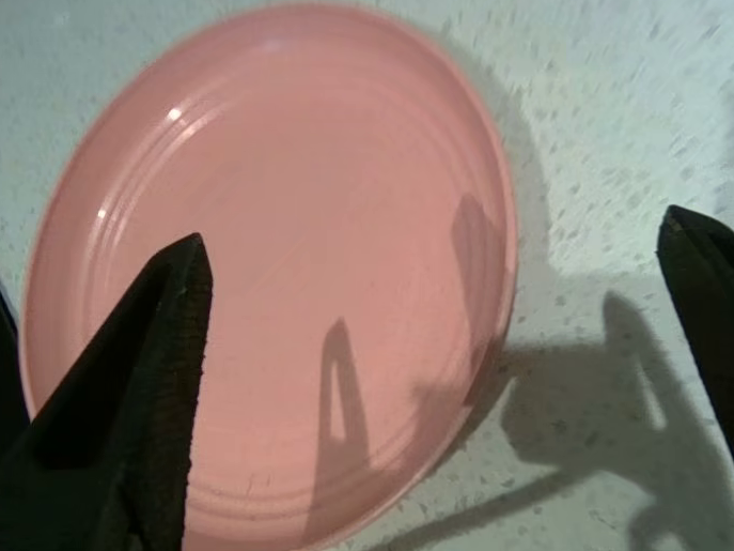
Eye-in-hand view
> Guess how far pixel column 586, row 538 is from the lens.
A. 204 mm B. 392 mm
A
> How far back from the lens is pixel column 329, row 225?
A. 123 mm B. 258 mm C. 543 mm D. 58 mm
B
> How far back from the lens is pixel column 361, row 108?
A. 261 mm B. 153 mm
A
